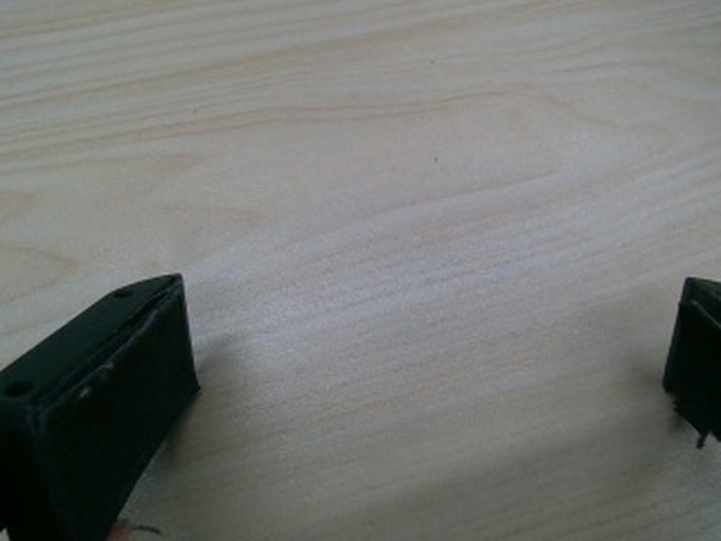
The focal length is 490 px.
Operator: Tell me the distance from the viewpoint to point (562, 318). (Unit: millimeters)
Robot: 108
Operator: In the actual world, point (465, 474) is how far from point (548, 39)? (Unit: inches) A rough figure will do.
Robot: 5
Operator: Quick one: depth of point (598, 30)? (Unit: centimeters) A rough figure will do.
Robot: 14
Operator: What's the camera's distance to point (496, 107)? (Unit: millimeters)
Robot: 133
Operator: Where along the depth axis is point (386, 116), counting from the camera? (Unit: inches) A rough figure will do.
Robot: 5
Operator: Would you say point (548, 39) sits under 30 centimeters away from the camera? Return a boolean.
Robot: true
